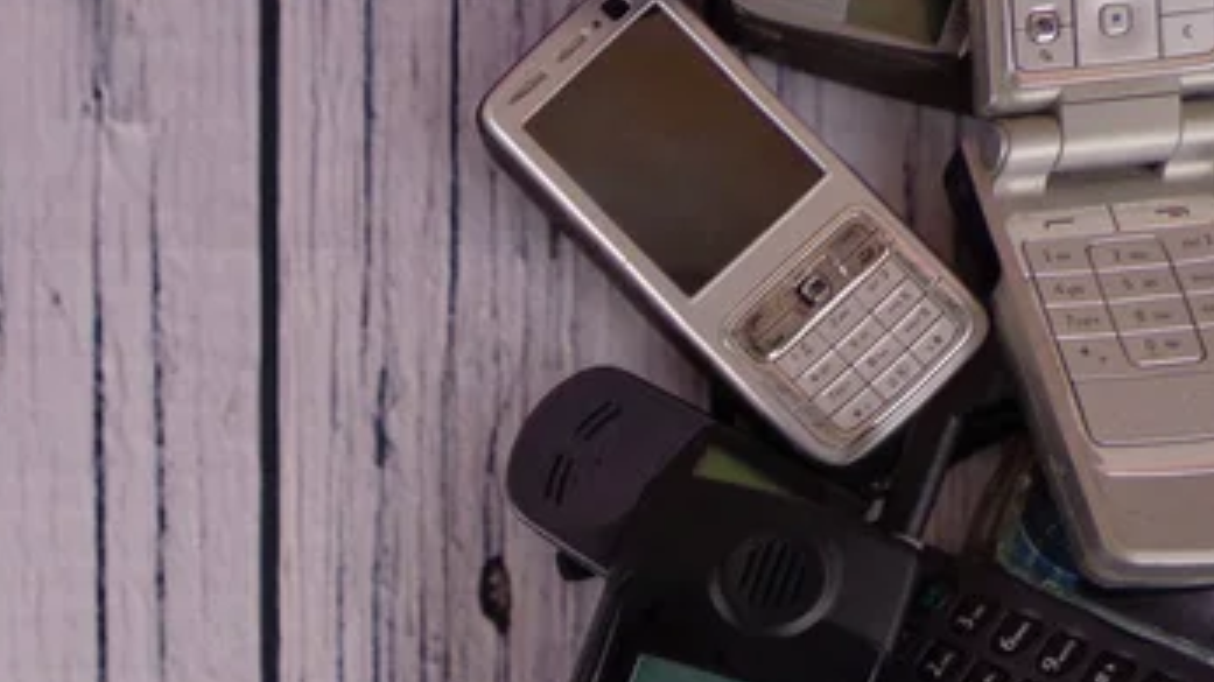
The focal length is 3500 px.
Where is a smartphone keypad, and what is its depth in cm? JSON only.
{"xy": [1023, 680], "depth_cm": 67.8}
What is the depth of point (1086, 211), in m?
0.690
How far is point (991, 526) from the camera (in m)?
0.701
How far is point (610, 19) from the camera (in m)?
0.706
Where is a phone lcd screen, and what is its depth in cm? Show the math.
Location: (673, 152)
Edge pixels: (586, 68), (760, 236)
Apparent span = sqrt((760 - 586)^2 + (236 - 68)^2) = 242 px
Real span: about 4.9 cm
Distance = focal length * real span / apparent span = 3500 * 4.9 / 242 = 70.9 cm
